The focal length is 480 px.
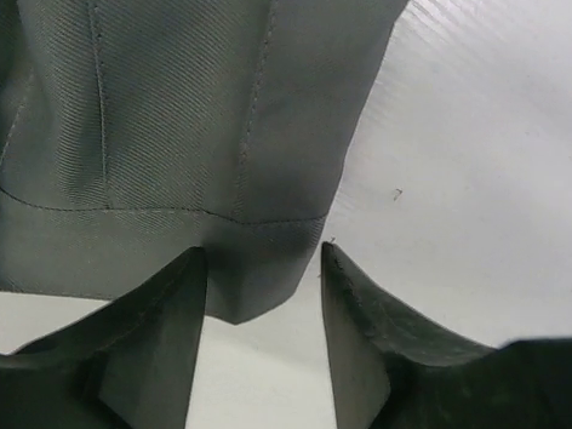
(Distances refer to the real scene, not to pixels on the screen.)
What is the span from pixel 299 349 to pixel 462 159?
0.336 feet

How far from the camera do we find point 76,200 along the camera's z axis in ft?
0.456

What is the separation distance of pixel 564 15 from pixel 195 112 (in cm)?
11.2

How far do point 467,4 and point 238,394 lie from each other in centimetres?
18.0

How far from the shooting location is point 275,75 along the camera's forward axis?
119 millimetres

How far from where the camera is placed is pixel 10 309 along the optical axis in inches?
7.47

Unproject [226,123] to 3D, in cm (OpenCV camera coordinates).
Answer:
(-1.6, -2.4, 12.6)

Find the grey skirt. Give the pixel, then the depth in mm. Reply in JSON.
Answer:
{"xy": [169, 81], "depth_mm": 119}

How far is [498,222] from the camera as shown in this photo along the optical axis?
0.577 ft

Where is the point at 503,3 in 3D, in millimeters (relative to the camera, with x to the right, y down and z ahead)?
(63, -62, 137)

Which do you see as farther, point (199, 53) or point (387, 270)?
point (387, 270)

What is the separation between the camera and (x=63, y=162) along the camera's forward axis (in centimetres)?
12.9

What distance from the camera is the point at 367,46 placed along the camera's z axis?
122 mm

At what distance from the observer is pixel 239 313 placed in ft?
0.526

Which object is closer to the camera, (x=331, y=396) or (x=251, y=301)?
(x=251, y=301)

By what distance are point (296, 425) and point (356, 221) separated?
0.116m

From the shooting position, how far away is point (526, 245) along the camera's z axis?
181mm

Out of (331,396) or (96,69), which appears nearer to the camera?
(96,69)
